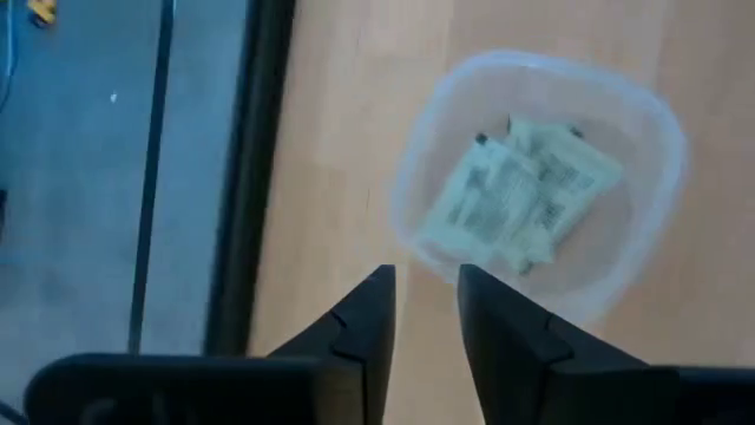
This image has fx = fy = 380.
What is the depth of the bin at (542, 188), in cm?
17.1
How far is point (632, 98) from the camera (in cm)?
16.5
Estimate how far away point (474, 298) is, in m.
0.08
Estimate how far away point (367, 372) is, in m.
0.06
